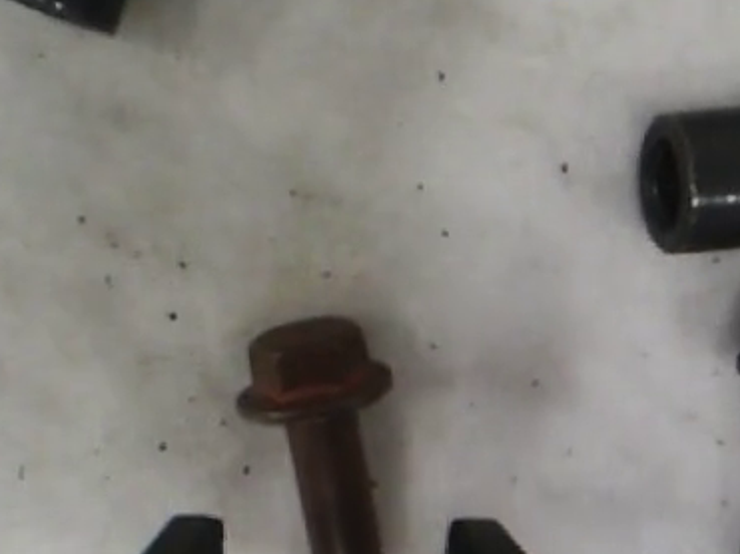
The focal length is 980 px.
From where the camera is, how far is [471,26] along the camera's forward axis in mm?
131

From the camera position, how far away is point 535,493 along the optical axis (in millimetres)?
138

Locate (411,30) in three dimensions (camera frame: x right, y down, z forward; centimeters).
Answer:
(0.5, -3.2, 13.0)

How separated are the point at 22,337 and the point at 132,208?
0.023 meters

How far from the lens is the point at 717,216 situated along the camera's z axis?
12.0cm

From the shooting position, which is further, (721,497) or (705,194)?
(721,497)

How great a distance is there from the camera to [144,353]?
13.3cm

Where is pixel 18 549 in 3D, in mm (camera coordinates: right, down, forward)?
(-49, 38, 135)

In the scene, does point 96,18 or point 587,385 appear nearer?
point 96,18

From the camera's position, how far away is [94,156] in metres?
0.130

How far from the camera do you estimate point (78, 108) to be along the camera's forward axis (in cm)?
12.9

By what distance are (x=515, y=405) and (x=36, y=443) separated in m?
0.066

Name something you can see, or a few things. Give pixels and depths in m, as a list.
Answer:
- short bolt (326, 471): 0.123 m

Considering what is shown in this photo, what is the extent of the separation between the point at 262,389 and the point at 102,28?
1.88 inches

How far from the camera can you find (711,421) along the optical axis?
0.138 meters

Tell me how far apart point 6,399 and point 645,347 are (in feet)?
0.287

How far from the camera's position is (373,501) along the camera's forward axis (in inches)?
5.06
